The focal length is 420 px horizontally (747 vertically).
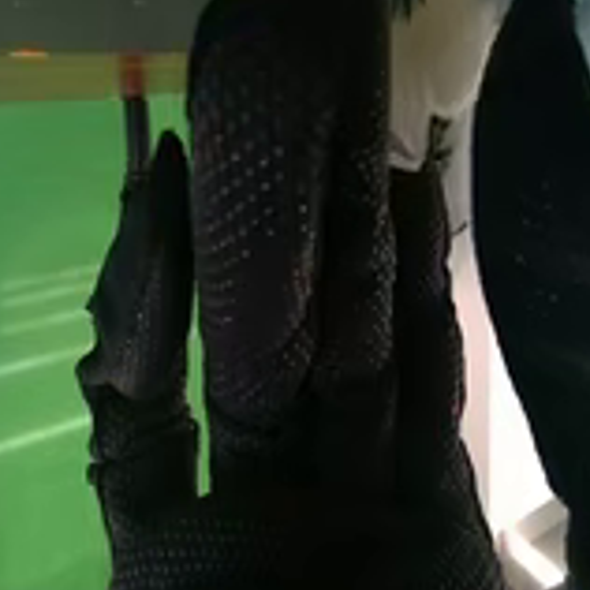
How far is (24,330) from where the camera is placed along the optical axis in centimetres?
108.2

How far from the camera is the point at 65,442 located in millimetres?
1149

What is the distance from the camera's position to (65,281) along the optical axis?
110.8 centimetres

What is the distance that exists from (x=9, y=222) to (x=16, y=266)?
0.066 meters

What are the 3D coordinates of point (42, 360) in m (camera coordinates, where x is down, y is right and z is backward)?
(0.098, -0.671, -1.107)

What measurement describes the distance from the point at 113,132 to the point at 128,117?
0.828 metres

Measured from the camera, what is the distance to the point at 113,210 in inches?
44.75

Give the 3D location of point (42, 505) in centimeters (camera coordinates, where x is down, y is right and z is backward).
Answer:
(32.5, -69.1, -114.3)

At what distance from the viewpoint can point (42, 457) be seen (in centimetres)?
113.0

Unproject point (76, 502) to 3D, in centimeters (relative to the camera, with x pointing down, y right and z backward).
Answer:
(32.8, -61.4, -117.7)

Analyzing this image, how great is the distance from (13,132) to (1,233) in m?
0.146

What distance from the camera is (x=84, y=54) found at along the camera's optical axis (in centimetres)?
24.6

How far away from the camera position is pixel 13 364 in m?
1.079

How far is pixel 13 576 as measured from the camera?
1.134 metres

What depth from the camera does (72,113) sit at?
1079 millimetres
